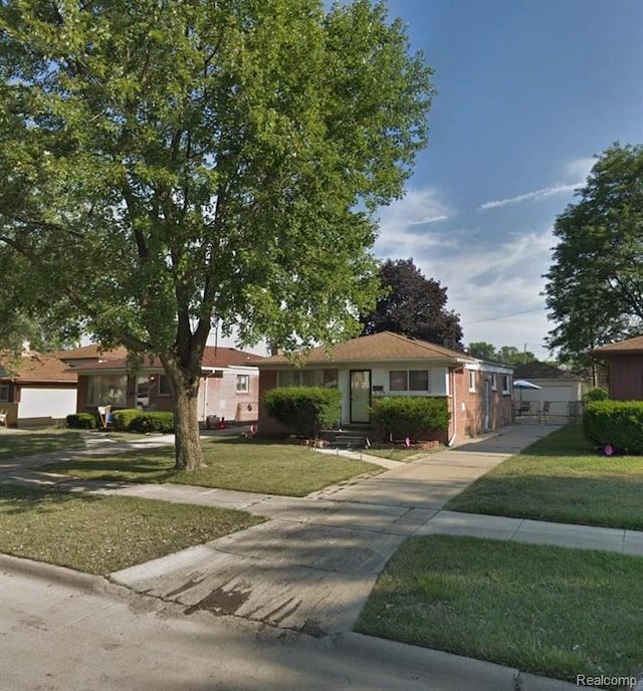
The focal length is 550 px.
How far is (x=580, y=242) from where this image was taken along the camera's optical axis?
97.8 ft

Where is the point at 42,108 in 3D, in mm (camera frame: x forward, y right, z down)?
(7996, -4054, -3441)

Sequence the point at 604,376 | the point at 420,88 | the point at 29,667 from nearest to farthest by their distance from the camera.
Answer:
the point at 29,667 < the point at 420,88 < the point at 604,376

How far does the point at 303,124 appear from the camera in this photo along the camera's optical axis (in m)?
8.52

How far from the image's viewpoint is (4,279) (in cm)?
1163

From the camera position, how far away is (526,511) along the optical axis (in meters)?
7.77

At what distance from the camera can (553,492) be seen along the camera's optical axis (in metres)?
9.06

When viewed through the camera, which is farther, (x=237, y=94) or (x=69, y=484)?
(x=69, y=484)

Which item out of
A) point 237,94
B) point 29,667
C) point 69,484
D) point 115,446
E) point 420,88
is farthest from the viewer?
point 115,446

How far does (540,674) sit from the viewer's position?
141 inches

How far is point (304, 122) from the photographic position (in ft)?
28.0

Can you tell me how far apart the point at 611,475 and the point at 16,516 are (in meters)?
10.5

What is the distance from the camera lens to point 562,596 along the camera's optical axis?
4727mm

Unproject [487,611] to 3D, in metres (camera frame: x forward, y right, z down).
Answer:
(4.47, 1.35, 2.16)

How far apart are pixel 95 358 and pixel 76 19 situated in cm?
2746

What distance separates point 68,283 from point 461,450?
11.5m

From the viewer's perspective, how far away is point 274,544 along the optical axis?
6.65m

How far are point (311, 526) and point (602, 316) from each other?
92.1 feet

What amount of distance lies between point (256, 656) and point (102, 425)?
2321 cm

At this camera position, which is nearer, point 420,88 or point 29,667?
point 29,667

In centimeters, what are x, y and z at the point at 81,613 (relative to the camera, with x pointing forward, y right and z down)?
(490, -214, 239)

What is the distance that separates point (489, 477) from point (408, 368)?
830 centimetres

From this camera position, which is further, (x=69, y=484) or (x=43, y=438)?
(x=43, y=438)
